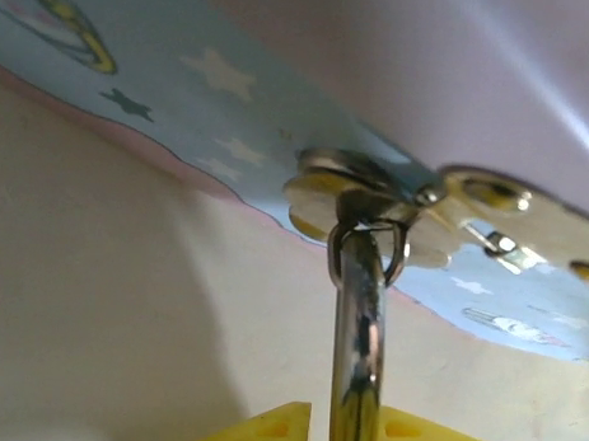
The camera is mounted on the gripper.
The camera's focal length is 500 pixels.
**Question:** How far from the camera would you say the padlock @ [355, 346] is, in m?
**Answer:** 0.059 m

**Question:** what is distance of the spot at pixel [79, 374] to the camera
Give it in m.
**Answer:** 0.081 m

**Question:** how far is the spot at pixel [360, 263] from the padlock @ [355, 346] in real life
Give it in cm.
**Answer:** 1.0 cm

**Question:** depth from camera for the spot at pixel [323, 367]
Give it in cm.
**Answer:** 10.5 cm

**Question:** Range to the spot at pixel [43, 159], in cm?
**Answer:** 7.8 cm

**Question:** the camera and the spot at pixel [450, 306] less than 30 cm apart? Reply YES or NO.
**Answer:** YES

